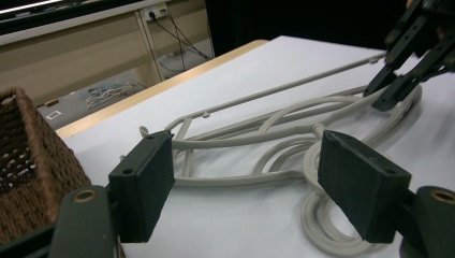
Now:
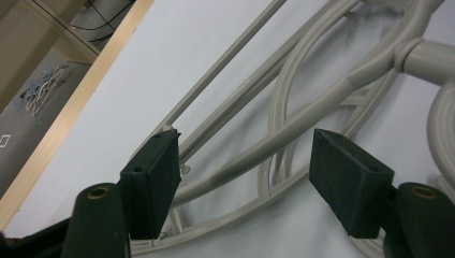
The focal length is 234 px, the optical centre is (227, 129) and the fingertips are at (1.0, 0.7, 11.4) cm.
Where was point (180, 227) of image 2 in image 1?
[186, 174]
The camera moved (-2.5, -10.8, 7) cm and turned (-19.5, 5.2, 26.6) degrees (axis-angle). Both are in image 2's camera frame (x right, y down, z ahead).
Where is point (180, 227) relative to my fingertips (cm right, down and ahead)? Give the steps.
Match in image 1: (186, 174)
Lens distortion: small
With the camera's turn undone = (186, 174) rotated by (19.5, -5.2, -26.6) degrees = (172, 115)
Disparity in y = 115 − 227 = -112 px
Pixels from centre = 115 − 129 = -14 px
Depth = (focal length × move down − pixels from centre × move ahead) / disparity = (234 × (-10.8) − (-14) × 7) / (-112) = (-2527.2 − (-98)) / (-112) = -2429.2 / (-112) = 21.7 cm
Right of the camera = (x − centre x) × depth / focal length = (180 − 227) × 21.7 / 234 = -4.4 cm
Down from the camera = (y − centre y) × depth / focal length = (227 − 129) × 21.7 / 234 = 9.1 cm
Offset = (right, down, depth) − fingertips = (-4.4, 9.1, 21.7) − (1.0, 0.7, 11.4) = (-5.4, 8.4, 10.3) cm
Is that point where the fingertips would close? no
